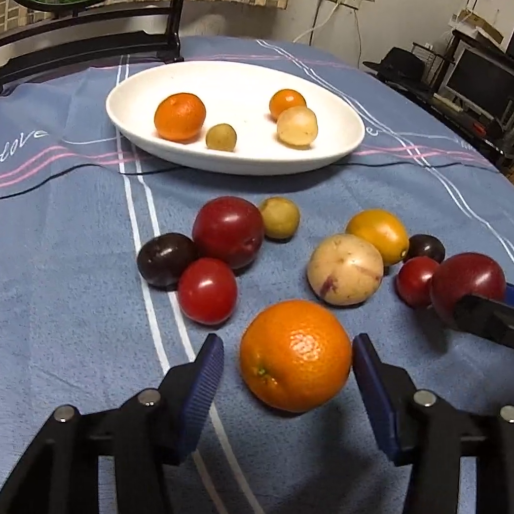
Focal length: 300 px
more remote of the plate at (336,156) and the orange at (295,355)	plate
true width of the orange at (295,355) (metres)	0.044
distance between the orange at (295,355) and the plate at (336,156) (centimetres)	16.7
